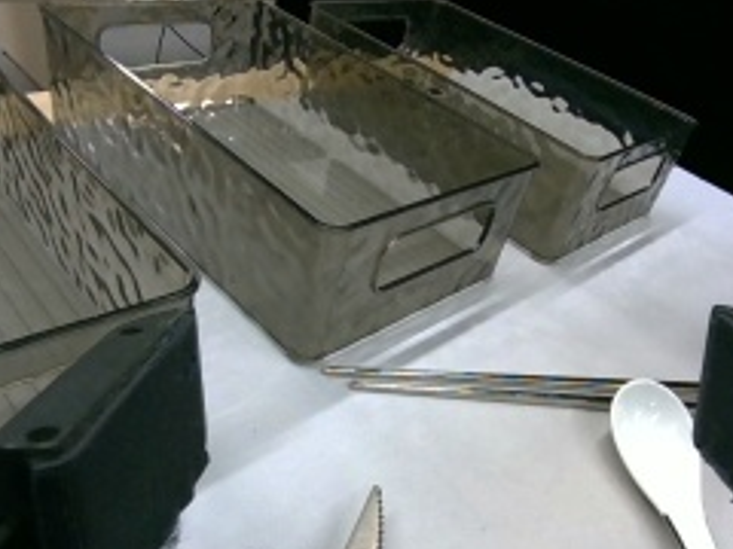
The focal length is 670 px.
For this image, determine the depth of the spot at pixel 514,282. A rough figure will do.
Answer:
Its depth is about 39 cm.
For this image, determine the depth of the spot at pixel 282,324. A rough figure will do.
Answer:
Its depth is about 30 cm.
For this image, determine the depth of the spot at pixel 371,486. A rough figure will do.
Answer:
Its depth is about 26 cm.
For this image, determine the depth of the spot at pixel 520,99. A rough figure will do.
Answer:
Its depth is about 56 cm.
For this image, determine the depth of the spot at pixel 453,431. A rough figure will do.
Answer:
Its depth is about 29 cm.
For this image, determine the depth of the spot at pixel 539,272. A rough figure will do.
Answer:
Its depth is about 41 cm.
